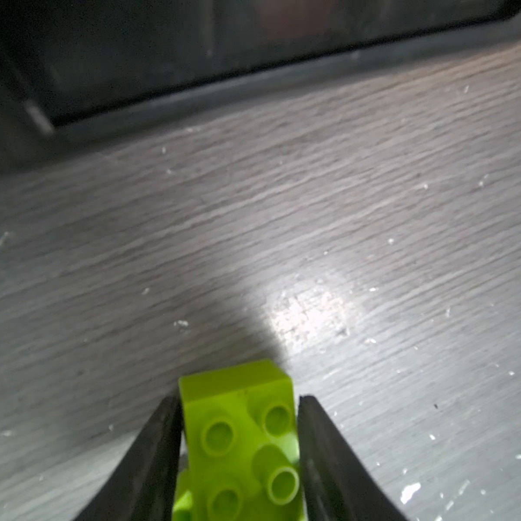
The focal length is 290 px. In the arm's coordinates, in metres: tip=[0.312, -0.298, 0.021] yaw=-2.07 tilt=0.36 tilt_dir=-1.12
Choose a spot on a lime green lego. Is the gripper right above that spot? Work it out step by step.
Lime green lego: pixel (237, 433)
Spot straight below the gripper: (233, 418)
Offset right in the picture ~ -0.002 m
Offset up in the picture ~ 0.007 m (measured in the arm's xy plane; from this camera angle, the point appears below the landing spot)
Picture right, in the arm's axes = (cos(yaw), sin(yaw)) = (cos(-2.07), sin(-2.07)) = (-0.479, -0.878)
Picture up, in the arm's axes = (-sin(yaw), cos(yaw)) = (0.878, -0.479)
Move = offset right * picture right + offset up * picture up = -0.002 * (-0.479, -0.878) + 0.007 * (0.878, -0.479) = (0.007, -0.002) m
Target = tip + move = (0.312, -0.298) + (0.007, -0.002) = (0.319, -0.300) m
Distance to move = sqrt(0.007**2 + (-0.002)**2) = 0.007 m
Lined up (within 0.02 m)? 0.007 < 0.02, so yes
